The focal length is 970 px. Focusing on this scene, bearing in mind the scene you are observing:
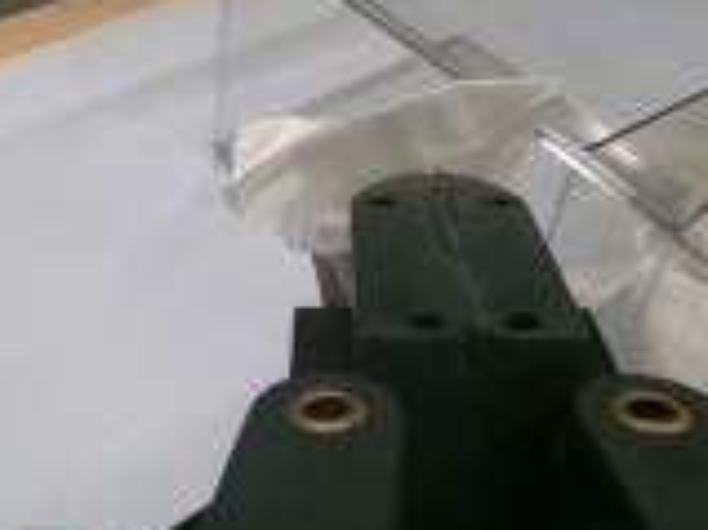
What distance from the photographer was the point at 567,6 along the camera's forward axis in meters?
0.430

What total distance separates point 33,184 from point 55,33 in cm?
12.9

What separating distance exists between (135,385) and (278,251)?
0.081 m

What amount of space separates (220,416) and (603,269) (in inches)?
5.19

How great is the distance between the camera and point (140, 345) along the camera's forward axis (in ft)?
1.093

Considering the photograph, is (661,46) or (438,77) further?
(661,46)

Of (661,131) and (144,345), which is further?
(144,345)

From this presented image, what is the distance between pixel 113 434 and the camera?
0.308m

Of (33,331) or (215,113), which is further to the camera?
(215,113)

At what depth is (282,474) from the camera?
6.5cm

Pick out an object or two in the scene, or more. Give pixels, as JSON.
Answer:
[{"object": "white paper tea bag", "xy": [385, 153]}]

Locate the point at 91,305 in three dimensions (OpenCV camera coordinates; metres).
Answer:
(-0.093, 0.014, 0.343)

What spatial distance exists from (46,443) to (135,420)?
2.8cm

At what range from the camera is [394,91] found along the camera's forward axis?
0.304 metres

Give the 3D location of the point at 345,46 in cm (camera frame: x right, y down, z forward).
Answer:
(-0.3, -7.1, 31.2)

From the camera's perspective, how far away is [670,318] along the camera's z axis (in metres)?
0.290

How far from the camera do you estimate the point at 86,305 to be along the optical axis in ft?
1.122

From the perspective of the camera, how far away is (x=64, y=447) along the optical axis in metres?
0.303
